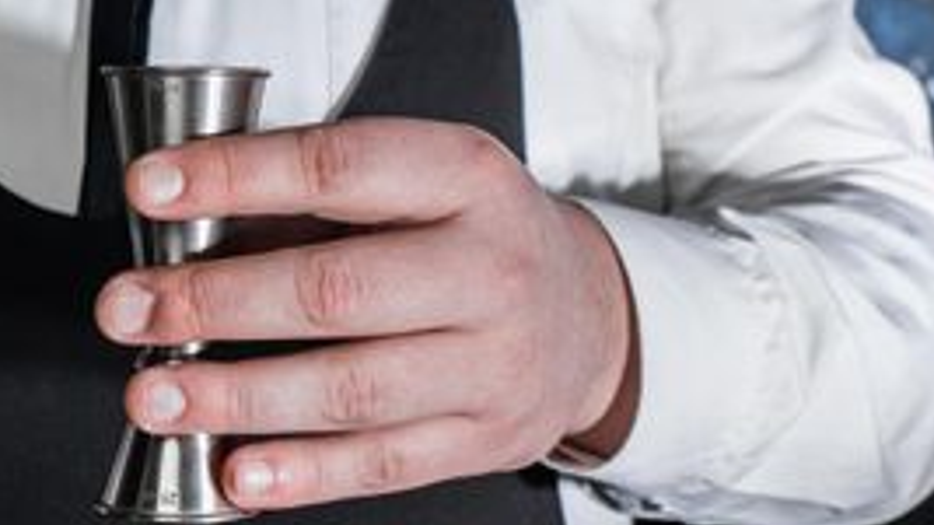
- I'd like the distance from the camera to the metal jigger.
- Looks like 710 mm.
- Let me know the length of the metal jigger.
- Probably 114 mm.
